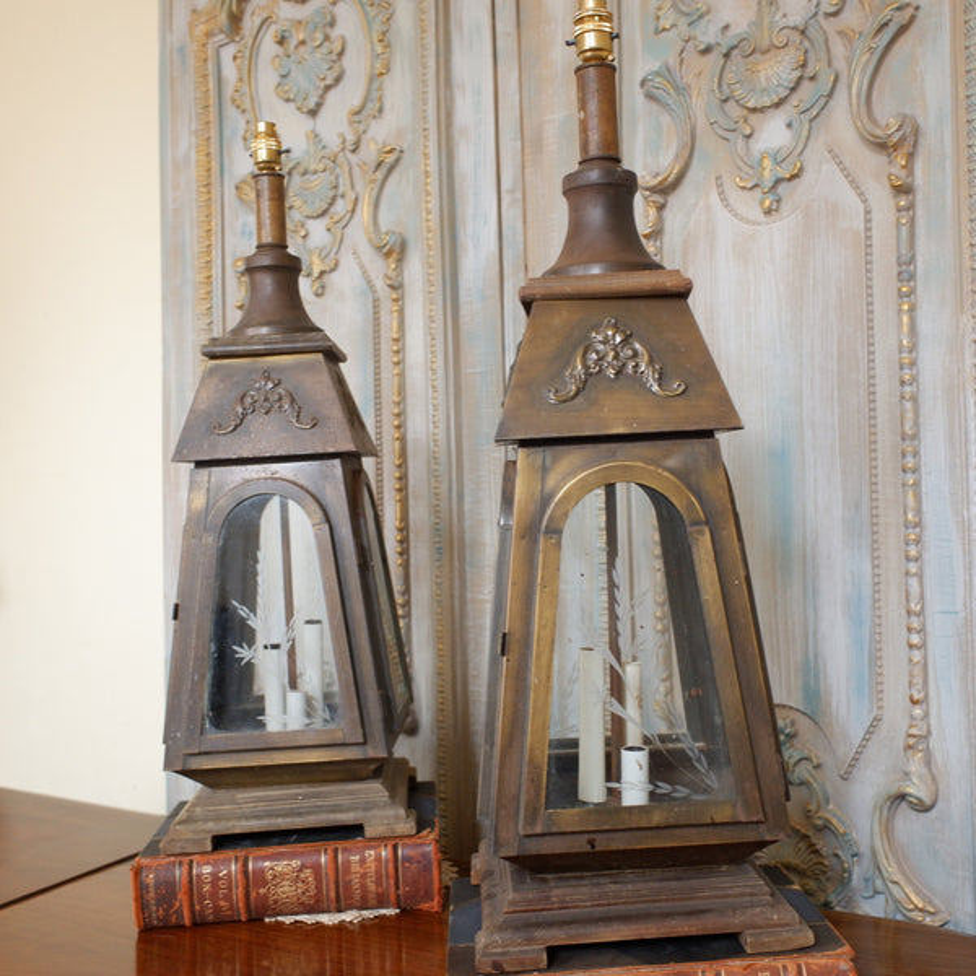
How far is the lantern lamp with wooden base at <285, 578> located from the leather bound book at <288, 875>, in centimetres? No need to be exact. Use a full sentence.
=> The leather bound book at <288, 875> lies at a distance from the lantern lamp with wooden base at <285, 578> of about 25 cm.
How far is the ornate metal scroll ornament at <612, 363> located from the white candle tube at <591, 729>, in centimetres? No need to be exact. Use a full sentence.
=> The white candle tube at <591, 729> lies at a distance from the ornate metal scroll ornament at <612, 363> of about 27 cm.
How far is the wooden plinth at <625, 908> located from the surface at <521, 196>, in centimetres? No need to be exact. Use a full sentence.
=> The surface at <521, 196> lies at a distance from the wooden plinth at <625, 908> of about 76 cm.
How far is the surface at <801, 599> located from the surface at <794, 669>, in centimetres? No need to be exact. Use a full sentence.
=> The surface at <794, 669> lies at a distance from the surface at <801, 599> of about 7 cm.
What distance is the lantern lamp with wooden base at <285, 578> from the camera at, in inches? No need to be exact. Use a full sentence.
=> In this image, the depth of the lantern lamp with wooden base at <285, 578> is roughly 52 in.
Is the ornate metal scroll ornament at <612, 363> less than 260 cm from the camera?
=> Yes.
